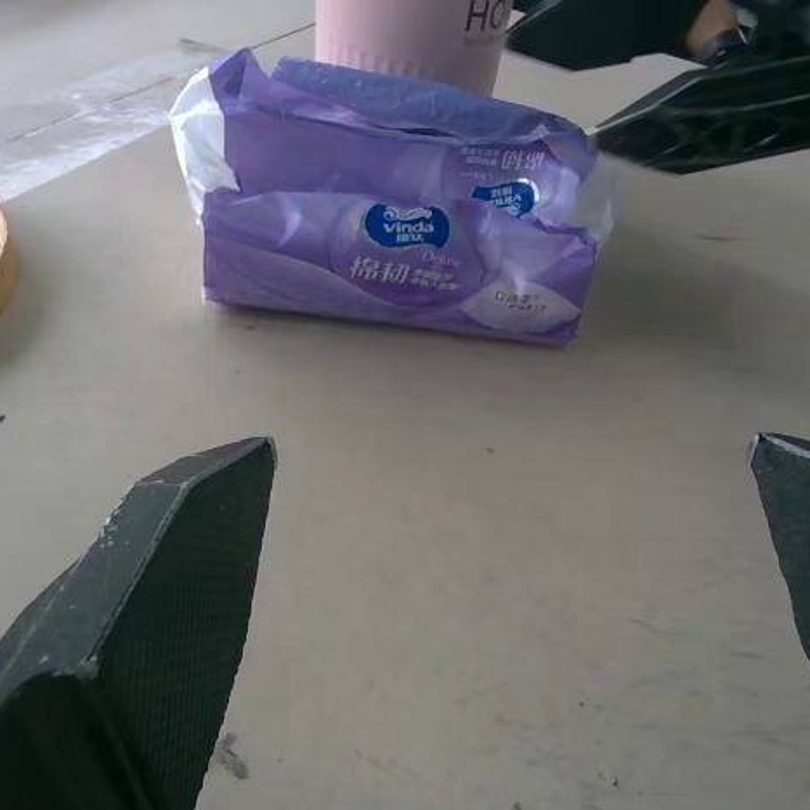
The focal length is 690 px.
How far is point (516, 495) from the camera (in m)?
0.179
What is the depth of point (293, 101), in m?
0.204
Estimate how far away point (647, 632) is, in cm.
15.7
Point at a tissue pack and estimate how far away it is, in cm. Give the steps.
Location: (358, 195)
Edge pixels: (182, 170), (609, 223)
Size in the image = √((609 − 182)² + (223 − 170)²) = 430 px
Actual size ≈ 13.4 cm
Distance = focal length × actual size / size in the image = 690 × 13.4 / 430 = 21.5 cm
